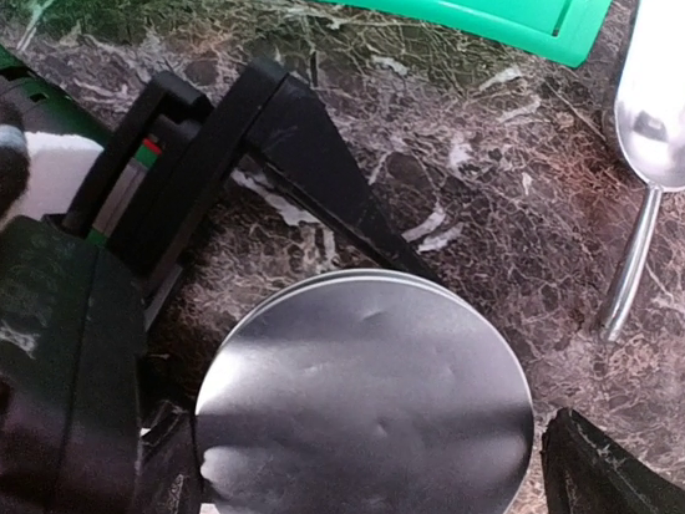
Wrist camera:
* **end effector tip to the silver metal scoop near (678, 93) distance:** 0.176 m
* **planar TCP move to the lid:** 0.002 m left, then 0.014 m up
* **distance from camera to the lid:** 0.090 m
